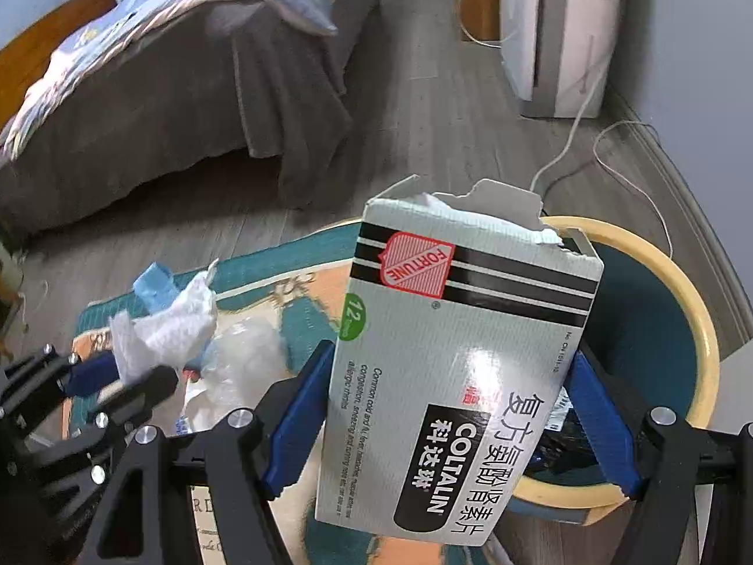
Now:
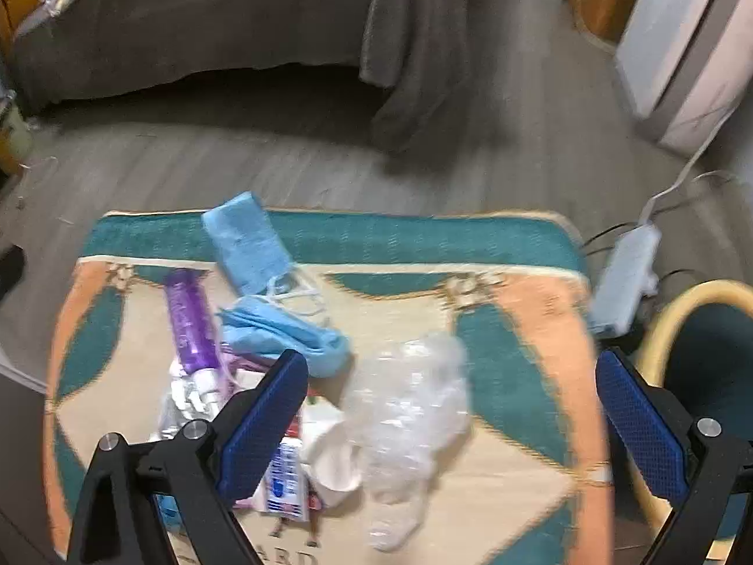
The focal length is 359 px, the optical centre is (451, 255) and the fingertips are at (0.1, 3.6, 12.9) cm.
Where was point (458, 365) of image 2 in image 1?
[278, 345]
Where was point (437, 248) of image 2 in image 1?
[270, 267]
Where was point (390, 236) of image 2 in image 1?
[241, 268]
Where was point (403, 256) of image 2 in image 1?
[250, 279]
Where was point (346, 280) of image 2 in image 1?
[219, 304]
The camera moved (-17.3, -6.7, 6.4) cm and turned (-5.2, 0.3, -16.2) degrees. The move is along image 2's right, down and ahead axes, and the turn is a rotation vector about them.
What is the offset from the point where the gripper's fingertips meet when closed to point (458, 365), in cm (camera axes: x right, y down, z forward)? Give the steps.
Match in image 1: (278, 345)
Lens distortion: too large to triangulate
Estimated depth ≈ 20.0 cm
Right of the camera ≈ 0.4 cm
Down from the camera ≈ 6.3 cm
From the fingertips = (right, down, depth) - fingertips = (0.4, 6.3, 20.0) - (0.1, 3.6, 12.9) = (0.3, 2.7, 7.1) cm
Would the fingertips close on that exact spot? no
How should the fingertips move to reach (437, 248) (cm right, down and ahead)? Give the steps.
Match in image 1: (270, 267)
Lens distortion: too large to triangulate
Estimated depth ≈ 27.5 cm
Right of the camera = (x - centre x) * depth / focal length = (437 - 451) * 27.5 / 359 = -1.1 cm
Down from the camera = (y - centre y) * depth / focal length = (248 - 255) * 27.5 / 359 = -0.5 cm
From the fingertips = (right, down, depth) - fingertips = (-1.1, -0.5, 27.5) - (0.1, 3.6, 12.9) = (-1.2, -4.1, 14.6) cm
Would the fingertips close on that exact spot? no
